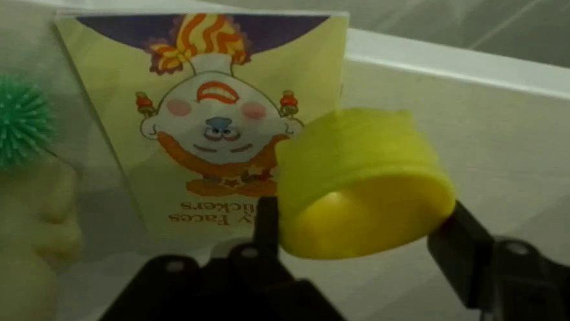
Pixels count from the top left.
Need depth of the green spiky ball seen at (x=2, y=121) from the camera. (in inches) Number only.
6.7
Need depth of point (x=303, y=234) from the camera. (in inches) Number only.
5.8
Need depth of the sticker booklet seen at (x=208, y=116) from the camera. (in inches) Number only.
7.8
